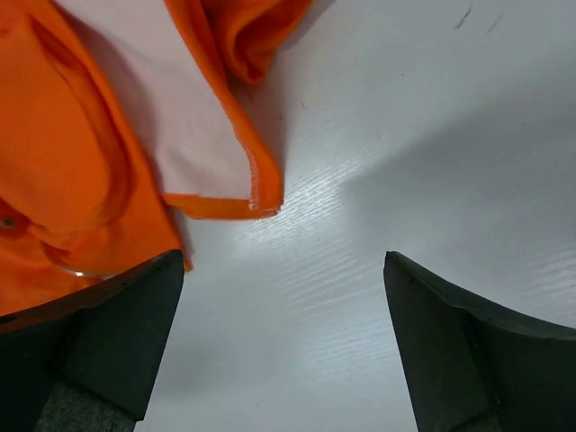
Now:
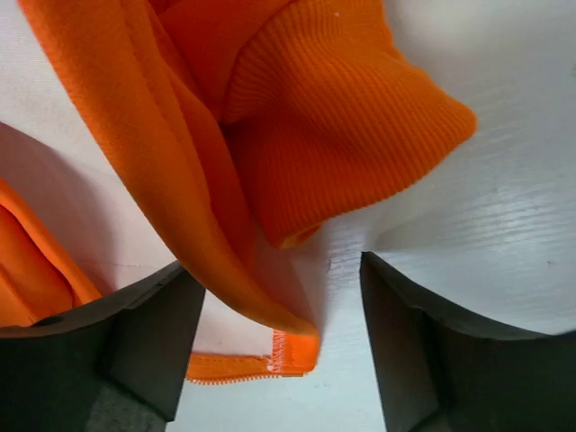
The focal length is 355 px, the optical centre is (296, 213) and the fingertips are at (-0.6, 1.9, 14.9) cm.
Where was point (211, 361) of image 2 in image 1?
[207, 202]
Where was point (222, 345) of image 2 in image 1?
[214, 187]
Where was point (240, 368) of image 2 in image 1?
[230, 208]
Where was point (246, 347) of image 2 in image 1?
[232, 190]
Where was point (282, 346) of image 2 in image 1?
[257, 186]
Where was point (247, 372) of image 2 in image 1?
[235, 212]
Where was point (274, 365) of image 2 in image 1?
[253, 203]
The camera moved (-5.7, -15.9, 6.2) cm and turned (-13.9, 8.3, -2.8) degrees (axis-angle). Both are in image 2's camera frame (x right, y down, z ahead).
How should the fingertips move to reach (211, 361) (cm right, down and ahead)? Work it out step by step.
Same point in image 1: (207, 202)
Lens distortion: small
With the camera's turn undone = (207, 202) rotated by (13.9, -8.3, 2.8) degrees = (148, 104)
Parallax in y = 104 − 361 = -257 px
Pixels from centre = 104 − 213 = -109 px
Depth = (focal length × move down − pixels from centre × move ahead) / parallax = (355 × (-15.9) − (-109) × 6.2) / (-257) = (-5644.5 − (-675.8)) / (-257) = -4968.7 / (-257) = 19.3 cm
Right of the camera = (x − centre x) × depth / focal length = (211 − 296) × 19.3 / 355 = -4.6 cm
Down from the camera = (y − centre y) × depth / focal length = (361 − 213) × 19.3 / 355 = 8.0 cm
Offset = (right, down, depth) − fingertips = (-4.6, 8.0, 19.3) − (-0.6, 1.9, 14.9) = (-4.0, 6.1, 4.4) cm
Between the fingers? no
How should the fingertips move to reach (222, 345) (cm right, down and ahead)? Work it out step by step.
Same point in image 1: (214, 187)
Lens distortion: small
With the camera's turn undone = (214, 187) rotated by (13.9, -8.3, 2.8) degrees = (155, 88)
Parallax in y = 88 − 345 = -257 px
Pixels from centre = 88 − 213 = -125 px
Depth = (focal length × move down − pixels from centre × move ahead) / parallax = (355 × (-15.9) − (-125) × 6.2) / (-257) = (-5644.5 − (-775)) / (-257) = -4869.5 / (-257) = 18.9 cm
Right of the camera = (x − centre x) × depth / focal length = (222 − 296) × 18.9 / 355 = -3.9 cm
Down from the camera = (y − centre y) × depth / focal length = (345 − 213) × 18.9 / 355 = 7.0 cm
Offset = (right, down, depth) − fingertips = (-3.9, 7.0, 18.9) − (-0.6, 1.9, 14.9) = (-3.3, 5.1, 4.0) cm
Between the fingers? no
